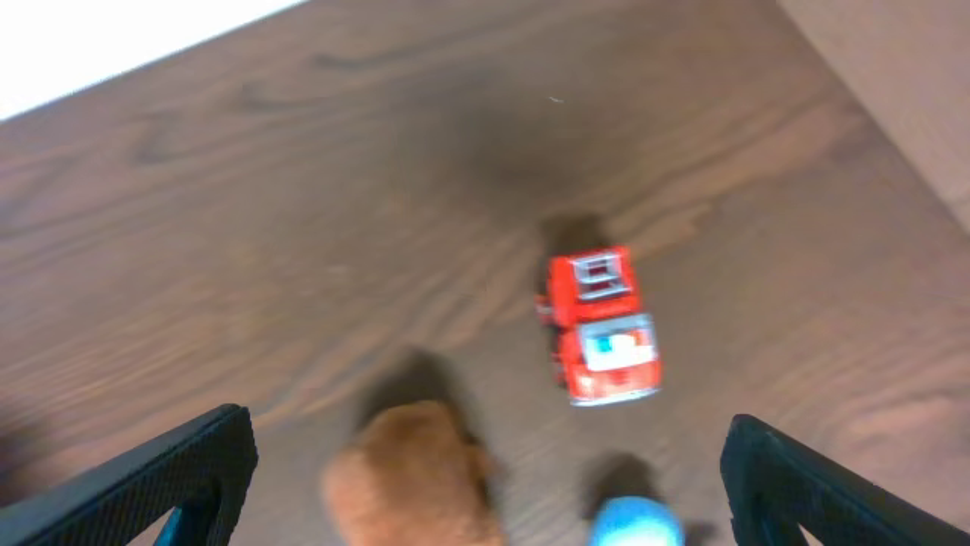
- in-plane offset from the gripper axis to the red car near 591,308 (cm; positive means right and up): 6, -7
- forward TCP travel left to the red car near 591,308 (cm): 19
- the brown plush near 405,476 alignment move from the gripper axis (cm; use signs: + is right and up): -4, -15
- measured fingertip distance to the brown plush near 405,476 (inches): 8
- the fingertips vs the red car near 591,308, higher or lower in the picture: lower
